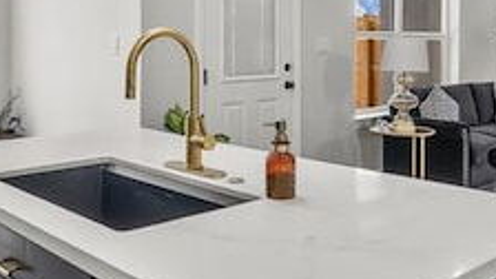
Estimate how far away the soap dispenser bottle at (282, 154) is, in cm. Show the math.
Opposite edges: (280, 119), (280, 200)
Physical size ≈ 19.9 cm
Size in the image = 200 − 119 = 81 px
Focal length ≈ 640 px
Depth = focal length × physical size ÷ size in the image = 640 × 19.9 ÷ 81 = 157.2 cm
